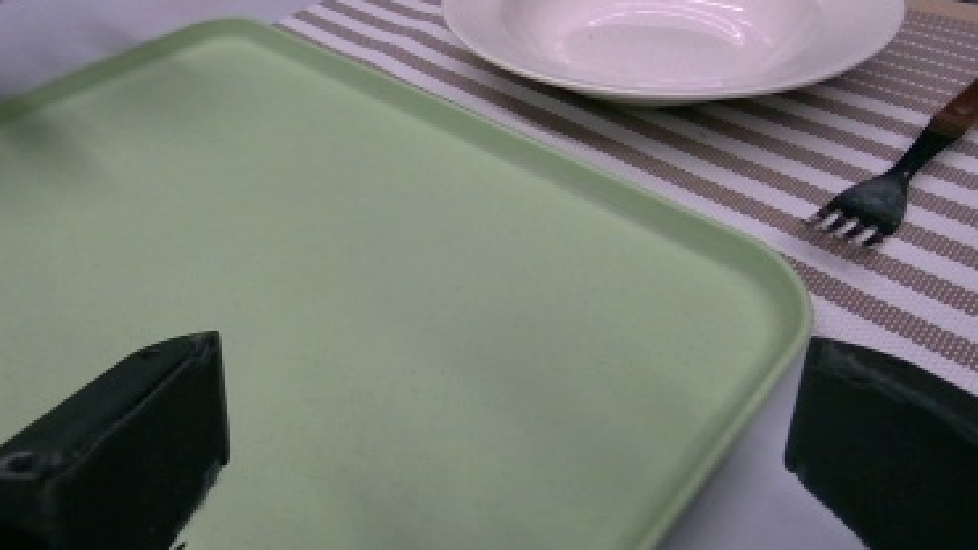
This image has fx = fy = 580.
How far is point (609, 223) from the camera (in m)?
0.22
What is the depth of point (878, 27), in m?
0.24
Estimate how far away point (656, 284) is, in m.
0.20
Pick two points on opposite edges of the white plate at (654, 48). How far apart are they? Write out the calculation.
True span ≈ 16.5 cm
Opposite edges: (471, 47), (881, 47)
Span in pixels = 881 − 471 = 410 px
